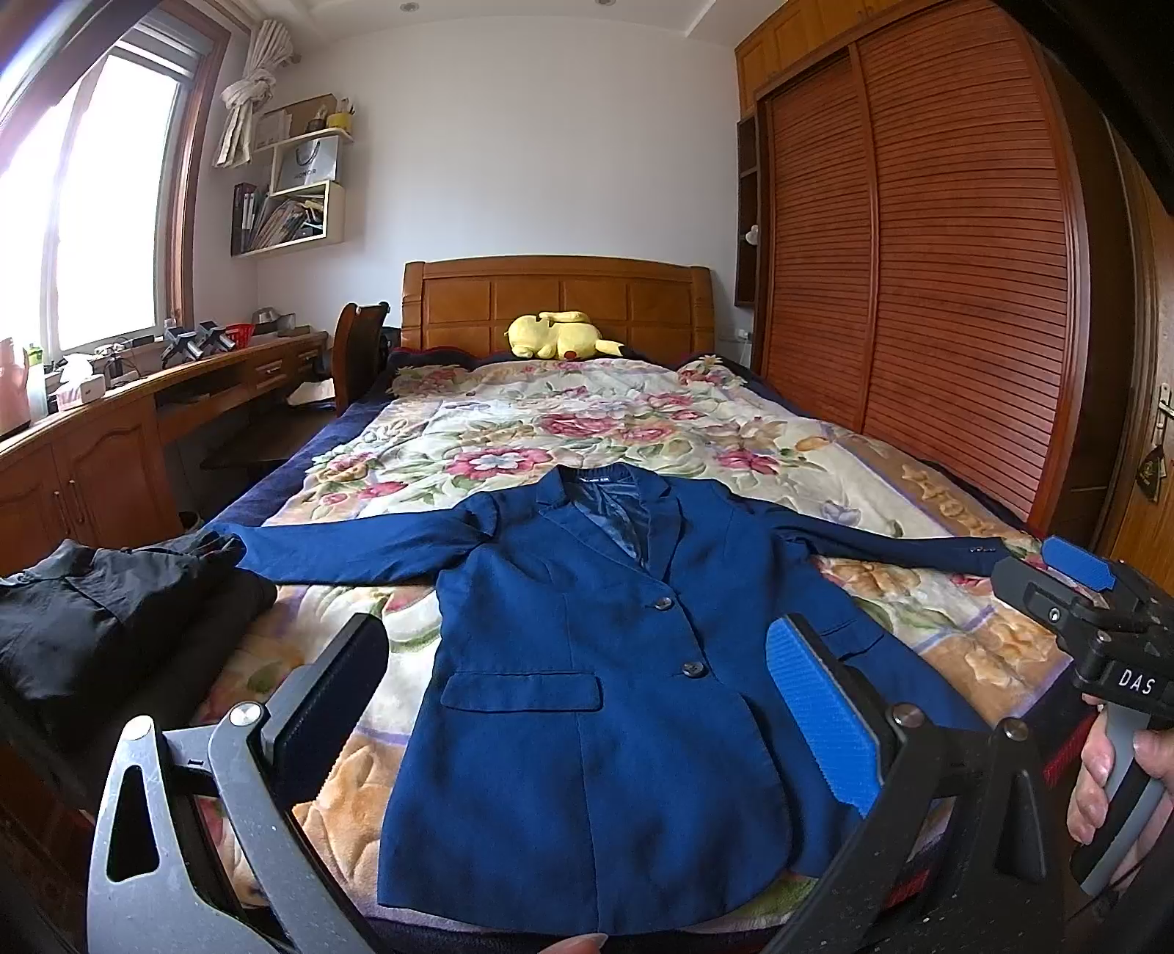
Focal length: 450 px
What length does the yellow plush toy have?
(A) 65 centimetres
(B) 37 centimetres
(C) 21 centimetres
B
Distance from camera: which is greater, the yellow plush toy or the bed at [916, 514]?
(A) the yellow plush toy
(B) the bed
A
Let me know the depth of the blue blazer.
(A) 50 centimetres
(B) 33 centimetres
B
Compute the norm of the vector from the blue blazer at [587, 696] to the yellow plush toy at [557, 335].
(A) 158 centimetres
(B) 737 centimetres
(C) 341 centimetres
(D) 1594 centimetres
A
